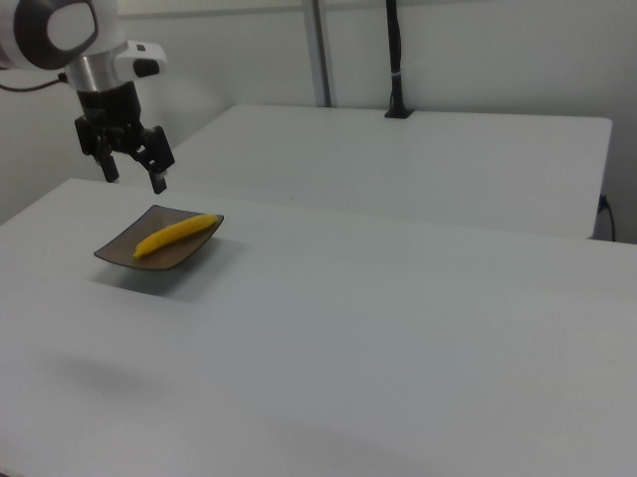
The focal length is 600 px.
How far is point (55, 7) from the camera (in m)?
0.654
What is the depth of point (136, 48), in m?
0.799
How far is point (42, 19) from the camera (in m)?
0.647
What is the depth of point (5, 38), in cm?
64.8
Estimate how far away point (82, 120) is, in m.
0.874
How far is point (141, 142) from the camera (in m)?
0.862
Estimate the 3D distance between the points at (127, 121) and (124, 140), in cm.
3.4
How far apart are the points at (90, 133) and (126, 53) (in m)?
0.166
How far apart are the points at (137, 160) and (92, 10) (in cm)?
21.5
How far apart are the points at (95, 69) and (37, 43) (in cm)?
11.0
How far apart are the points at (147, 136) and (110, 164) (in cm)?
13.1
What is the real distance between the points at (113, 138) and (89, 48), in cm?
14.7
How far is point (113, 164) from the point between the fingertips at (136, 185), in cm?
5.0
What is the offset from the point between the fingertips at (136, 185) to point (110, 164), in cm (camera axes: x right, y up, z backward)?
-4.0, 3.2, -0.3
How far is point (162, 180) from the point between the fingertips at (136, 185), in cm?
6.0
